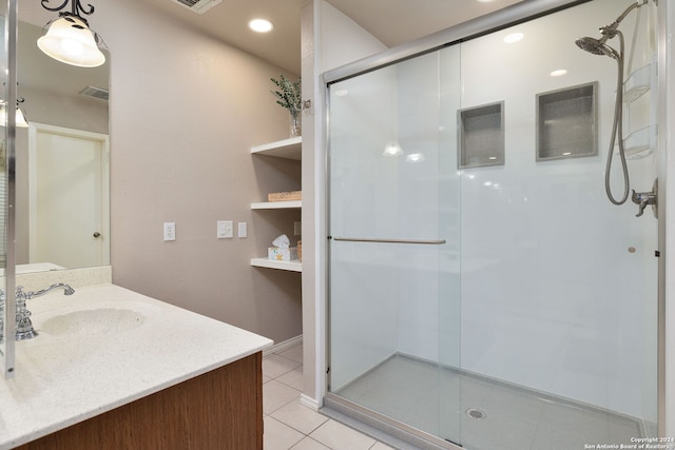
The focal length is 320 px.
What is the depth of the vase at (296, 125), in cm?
232.2
